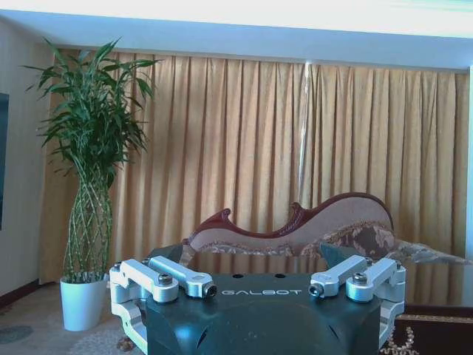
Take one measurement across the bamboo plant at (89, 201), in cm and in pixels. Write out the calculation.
Actual size ≈ 196.6 cm
Opposite edges: (89, 282), (91, 53)
Size in the image = sqrt((91 - 89)^2 + (282 - 53)^2) = 229 px
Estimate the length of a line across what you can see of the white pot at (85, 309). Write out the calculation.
Actual size ≈ 34.1 cm
Opposite edges: (84, 283), (86, 329)
Size in the image = sqrt((86 - 84)^2 + (329 - 283)^2) = 46 px
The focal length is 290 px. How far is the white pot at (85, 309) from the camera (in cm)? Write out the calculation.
Distance = focal length * actual size / size in the image = 290 * 34.1 / 46 = 215.0 cm
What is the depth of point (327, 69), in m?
2.969
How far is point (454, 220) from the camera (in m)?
2.906
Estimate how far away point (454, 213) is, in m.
2.910
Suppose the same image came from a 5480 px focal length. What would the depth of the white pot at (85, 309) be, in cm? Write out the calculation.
Distance = focal length * actual size / size in the image = 5480 * 34.1 / 46 = 4062.3 cm
